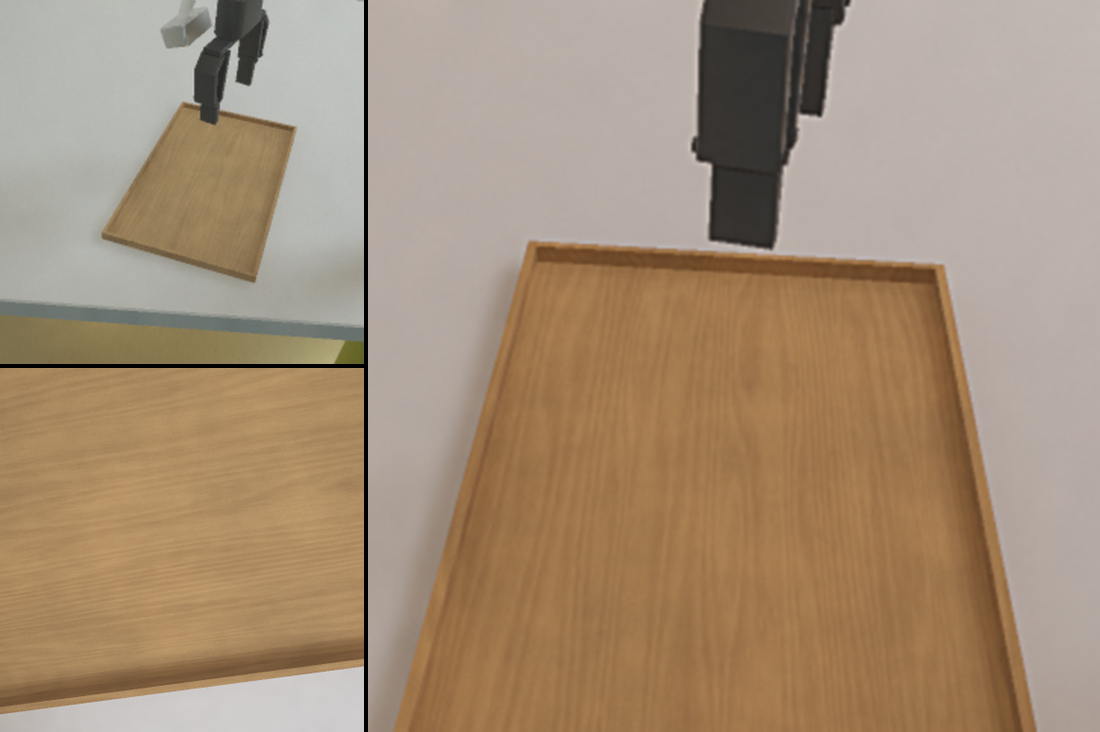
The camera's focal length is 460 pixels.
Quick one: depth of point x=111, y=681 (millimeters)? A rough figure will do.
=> 224 millimeters
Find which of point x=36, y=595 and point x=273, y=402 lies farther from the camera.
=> Point x=36, y=595
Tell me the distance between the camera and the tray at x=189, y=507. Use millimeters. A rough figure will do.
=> 193 millimeters
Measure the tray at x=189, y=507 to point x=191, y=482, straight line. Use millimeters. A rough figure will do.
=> 10 millimeters
